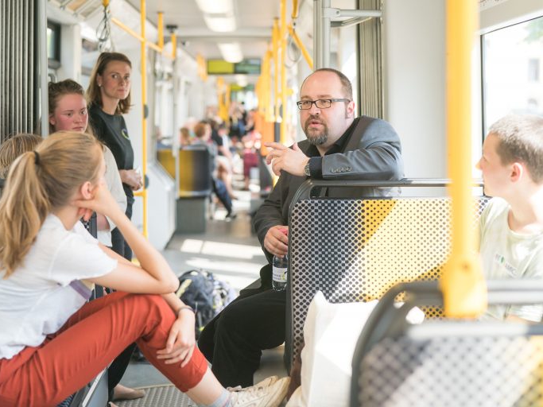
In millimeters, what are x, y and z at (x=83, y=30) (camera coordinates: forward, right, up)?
(7041, -1874, 1720)

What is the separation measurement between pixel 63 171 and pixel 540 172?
4.57ft

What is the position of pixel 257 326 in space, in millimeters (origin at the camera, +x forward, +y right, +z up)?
(3092, -59, -538)

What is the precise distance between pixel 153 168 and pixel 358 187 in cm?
661

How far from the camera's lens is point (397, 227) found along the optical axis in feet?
8.11

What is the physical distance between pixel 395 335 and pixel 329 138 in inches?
80.7

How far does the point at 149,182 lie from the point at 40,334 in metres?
6.79

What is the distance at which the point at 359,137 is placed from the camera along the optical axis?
9.75 ft

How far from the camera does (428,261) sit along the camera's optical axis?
2486mm

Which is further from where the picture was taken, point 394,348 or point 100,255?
point 100,255

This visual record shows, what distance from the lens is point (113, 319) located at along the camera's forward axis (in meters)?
2.28

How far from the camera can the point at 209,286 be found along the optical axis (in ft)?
15.3

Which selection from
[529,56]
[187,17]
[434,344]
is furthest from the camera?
[187,17]

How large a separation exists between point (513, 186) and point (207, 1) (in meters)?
5.95

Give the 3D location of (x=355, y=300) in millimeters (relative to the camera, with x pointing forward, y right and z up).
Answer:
(2467, 295, -340)

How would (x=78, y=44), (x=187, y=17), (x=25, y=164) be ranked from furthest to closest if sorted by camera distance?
(x=187, y=17)
(x=78, y=44)
(x=25, y=164)

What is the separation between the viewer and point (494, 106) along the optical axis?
3925mm

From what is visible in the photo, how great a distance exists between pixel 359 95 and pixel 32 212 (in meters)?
3.27

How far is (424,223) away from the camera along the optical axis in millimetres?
2475

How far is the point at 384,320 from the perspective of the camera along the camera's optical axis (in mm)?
1171

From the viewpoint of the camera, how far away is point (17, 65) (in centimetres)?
367

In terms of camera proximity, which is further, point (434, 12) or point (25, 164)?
point (434, 12)

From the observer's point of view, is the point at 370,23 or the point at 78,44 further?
the point at 78,44
